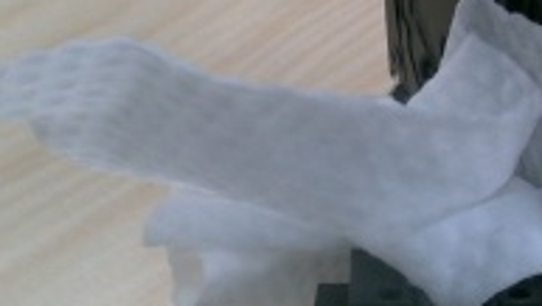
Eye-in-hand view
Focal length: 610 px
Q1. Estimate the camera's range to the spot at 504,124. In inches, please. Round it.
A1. 3 inches.

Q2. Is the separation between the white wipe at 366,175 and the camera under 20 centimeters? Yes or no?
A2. Yes.

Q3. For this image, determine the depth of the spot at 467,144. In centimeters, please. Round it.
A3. 8 centimeters.

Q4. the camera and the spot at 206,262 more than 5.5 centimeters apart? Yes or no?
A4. Yes.

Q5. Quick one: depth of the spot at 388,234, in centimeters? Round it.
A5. 9 centimeters.

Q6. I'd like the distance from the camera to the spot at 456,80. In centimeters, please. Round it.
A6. 9 centimeters.

